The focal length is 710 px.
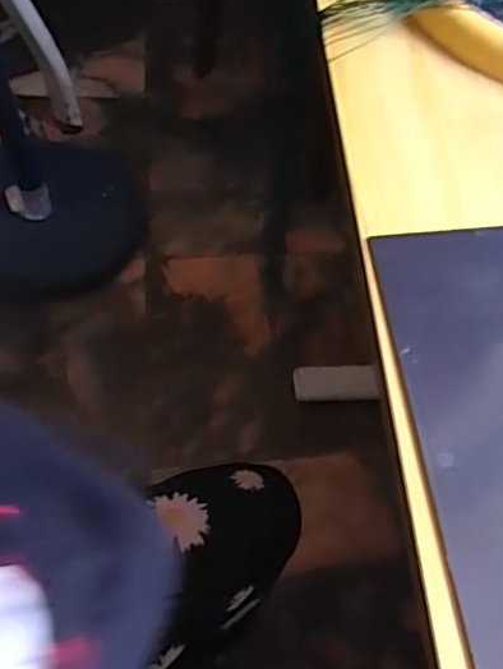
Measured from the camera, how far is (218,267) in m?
1.309

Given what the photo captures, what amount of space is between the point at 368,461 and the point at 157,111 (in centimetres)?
85.4

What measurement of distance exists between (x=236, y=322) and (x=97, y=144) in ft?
1.462

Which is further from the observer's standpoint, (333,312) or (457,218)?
(333,312)

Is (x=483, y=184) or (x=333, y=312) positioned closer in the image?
(x=483, y=184)

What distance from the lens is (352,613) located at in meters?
1.005

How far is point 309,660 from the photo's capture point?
3.286ft

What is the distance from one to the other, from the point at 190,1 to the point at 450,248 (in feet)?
5.084

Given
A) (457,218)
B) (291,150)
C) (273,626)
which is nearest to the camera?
(457,218)

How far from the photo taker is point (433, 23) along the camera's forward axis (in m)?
0.343

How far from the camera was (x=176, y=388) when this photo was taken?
1.211 m

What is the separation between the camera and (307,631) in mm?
1009

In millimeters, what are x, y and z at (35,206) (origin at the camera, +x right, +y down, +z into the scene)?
(-357, -210, 1282)

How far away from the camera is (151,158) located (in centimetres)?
137.7

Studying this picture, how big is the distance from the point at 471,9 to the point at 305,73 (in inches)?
48.15

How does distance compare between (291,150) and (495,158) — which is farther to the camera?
(291,150)

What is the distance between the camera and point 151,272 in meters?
1.294

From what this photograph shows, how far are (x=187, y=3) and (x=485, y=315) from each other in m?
1.578

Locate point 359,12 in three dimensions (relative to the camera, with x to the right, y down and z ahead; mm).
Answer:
(53, -152, 352)

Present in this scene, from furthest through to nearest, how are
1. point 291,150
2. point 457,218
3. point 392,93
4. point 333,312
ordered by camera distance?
point 291,150 → point 333,312 → point 392,93 → point 457,218

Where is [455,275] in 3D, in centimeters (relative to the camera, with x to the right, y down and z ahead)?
(8.1, -2.3, 27.9)

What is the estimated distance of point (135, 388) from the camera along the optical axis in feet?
3.979

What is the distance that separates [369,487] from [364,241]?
33.93 inches
